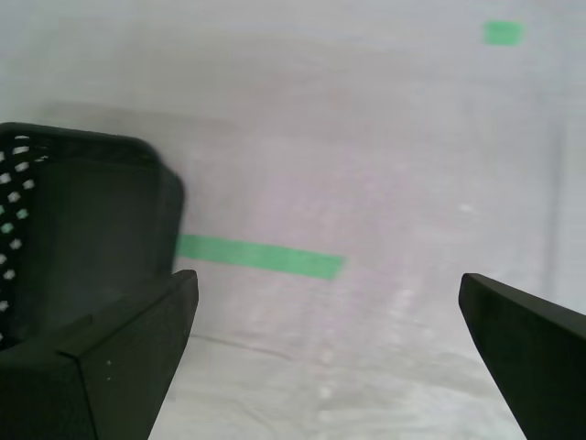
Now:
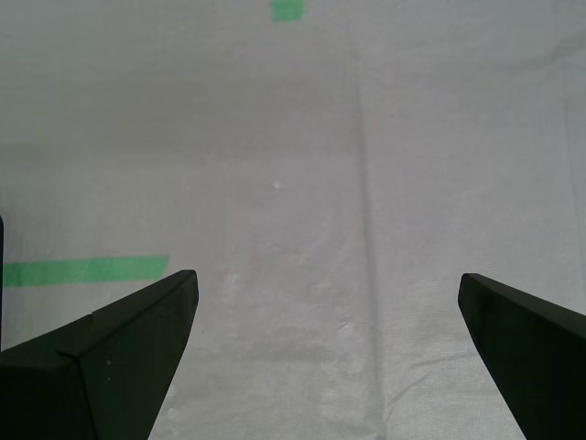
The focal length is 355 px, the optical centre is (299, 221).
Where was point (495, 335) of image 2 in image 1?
on the gripper
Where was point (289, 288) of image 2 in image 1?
[459, 314]
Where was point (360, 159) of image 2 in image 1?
[551, 198]
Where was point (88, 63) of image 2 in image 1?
[293, 54]
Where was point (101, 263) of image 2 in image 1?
[276, 252]
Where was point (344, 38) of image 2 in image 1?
[554, 74]
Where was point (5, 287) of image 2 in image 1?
[180, 256]
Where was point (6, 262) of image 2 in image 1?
[185, 233]
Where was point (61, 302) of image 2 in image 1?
[231, 283]
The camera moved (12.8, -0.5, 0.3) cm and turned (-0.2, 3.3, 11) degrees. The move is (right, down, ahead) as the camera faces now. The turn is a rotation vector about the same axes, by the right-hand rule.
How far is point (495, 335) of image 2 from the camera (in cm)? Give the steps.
Match in image 1: it moves with the camera, so can't triangulate
Estimated depth ≈ 8.9 cm
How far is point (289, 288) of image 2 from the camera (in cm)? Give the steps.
Match in image 1: (459, 314)
Lens distortion: small
With the camera's turn undone = (459, 314) rotated by (0.2, -3.3, -11) degrees = (449, 281)
Shift in x = 449 − 289 = 160 px
Pixels from centre = 449 − 299 = 150 px
Depth = (focal length × move right − pixels from centre × move ahead) / shift = (355 × 12.8 − 150 × 0.3) / 160 = (4544 − 45) / 160 = 4499 / 160 = 28.1 cm
